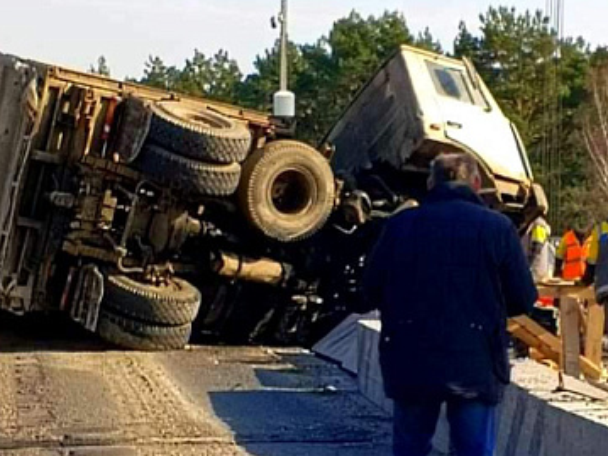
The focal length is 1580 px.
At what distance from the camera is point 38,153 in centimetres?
1477

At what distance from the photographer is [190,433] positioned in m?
9.97

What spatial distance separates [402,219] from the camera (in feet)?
20.3

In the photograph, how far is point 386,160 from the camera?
17.4 m

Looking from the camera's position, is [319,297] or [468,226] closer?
[468,226]

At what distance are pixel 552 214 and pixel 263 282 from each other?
3131cm

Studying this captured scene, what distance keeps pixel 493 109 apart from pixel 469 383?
40.8 feet

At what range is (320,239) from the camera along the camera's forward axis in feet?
55.1

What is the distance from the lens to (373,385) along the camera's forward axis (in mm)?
11739

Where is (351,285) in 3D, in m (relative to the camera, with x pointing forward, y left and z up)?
(17.02, -0.51, -0.62)

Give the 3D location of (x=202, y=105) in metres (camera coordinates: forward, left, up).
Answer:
(15.95, 1.02, 1.22)

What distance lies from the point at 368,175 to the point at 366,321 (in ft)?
13.7

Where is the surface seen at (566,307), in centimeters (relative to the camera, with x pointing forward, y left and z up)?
(1087, -181, -55)

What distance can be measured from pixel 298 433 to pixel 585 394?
2416 millimetres

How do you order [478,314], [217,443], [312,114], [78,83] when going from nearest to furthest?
[478,314] → [217,443] → [78,83] → [312,114]

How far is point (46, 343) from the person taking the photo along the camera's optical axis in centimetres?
1618

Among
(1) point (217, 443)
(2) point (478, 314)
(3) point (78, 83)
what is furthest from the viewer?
(3) point (78, 83)

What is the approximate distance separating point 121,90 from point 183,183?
109 centimetres

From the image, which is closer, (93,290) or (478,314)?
(478,314)

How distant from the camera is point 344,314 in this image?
17.1 m

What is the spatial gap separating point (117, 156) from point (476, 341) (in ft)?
30.2

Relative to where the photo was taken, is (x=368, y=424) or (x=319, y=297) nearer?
(x=368, y=424)

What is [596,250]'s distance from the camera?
12.5 m
